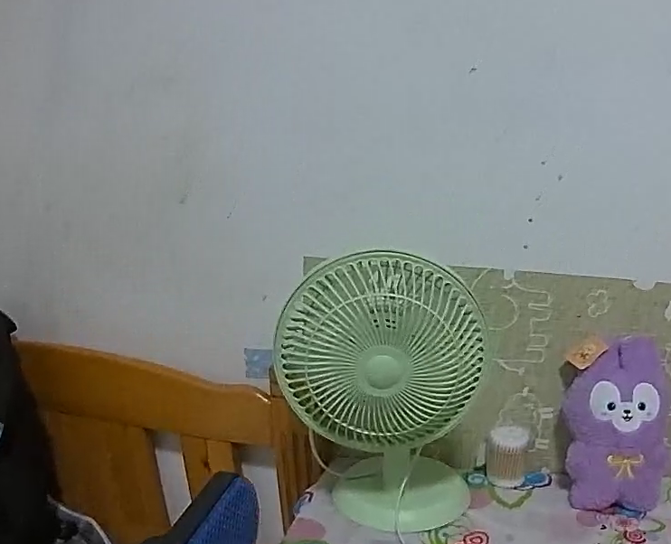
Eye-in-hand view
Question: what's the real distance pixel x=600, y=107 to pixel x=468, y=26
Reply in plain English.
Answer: Roughly 20.2 centimetres in a straight line.

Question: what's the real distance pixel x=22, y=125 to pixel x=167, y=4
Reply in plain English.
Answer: Roughly 35.2 centimetres in a straight line.

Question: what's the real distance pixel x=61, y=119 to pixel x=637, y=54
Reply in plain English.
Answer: Roughly 89.5 centimetres in a straight line.

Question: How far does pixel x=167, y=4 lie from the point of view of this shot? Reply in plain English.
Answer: Pixel x=167, y=4 sits about 77.6 centimetres away.

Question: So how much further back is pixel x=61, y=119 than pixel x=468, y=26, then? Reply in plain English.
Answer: 18.5 centimetres farther.

